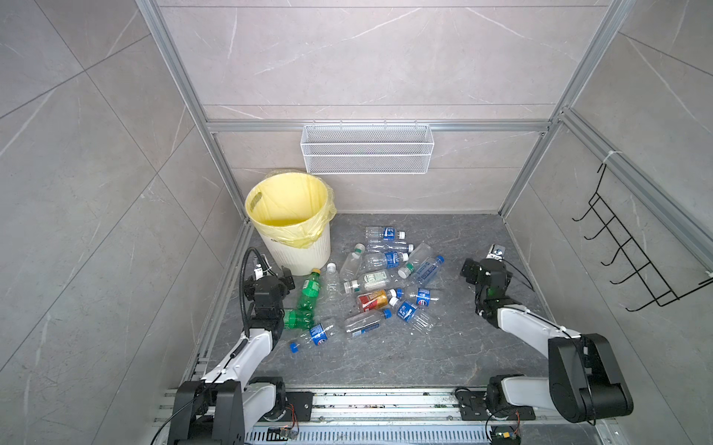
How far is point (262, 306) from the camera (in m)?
0.66
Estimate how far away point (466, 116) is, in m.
0.93
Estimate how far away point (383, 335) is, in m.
0.88
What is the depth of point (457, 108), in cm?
91.1
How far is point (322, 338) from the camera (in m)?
0.83
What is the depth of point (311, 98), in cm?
88.0
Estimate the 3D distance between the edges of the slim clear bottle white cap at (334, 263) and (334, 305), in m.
0.16
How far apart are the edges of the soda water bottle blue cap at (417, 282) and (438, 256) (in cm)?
14.8
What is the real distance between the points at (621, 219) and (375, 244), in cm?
73.4
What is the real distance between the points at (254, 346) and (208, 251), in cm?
59.5
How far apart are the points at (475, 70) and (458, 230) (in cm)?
60.3
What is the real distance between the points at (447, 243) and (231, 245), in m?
0.93
